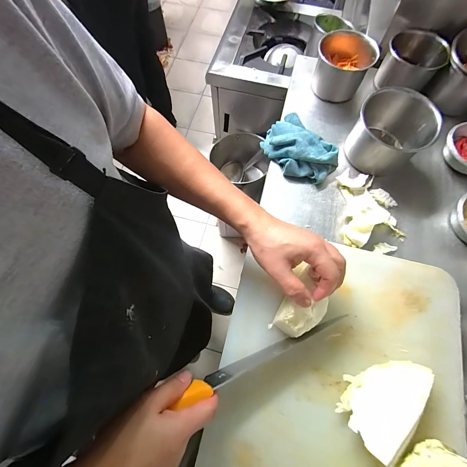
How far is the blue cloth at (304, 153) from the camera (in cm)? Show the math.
Edge pixels: (269, 128), (327, 176)
Real size ≈ 15.0 cm
Apparent size = √((327 - 269)² + (176 - 128)²) = 75 px
Focal length ≈ 250 px
Depth = focal length · real size / apparent size = 250 · 15.0 / 75 = 50.0 cm
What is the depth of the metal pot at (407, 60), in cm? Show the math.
Edge pixels: (381, 62), (448, 62)
Real size ≈ 14.5 cm
Apparent size = 448 - 381 = 67 px
Depth = focal length · real size / apparent size = 250 · 14.5 / 67 = 54.1 cm
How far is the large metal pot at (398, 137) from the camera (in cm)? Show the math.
Edge pixels: (348, 133), (439, 133)
Real size ≈ 17.5 cm
Apparent size = 439 - 348 = 91 px
Depth = focal length · real size / apparent size = 250 · 17.5 / 91 = 48.1 cm
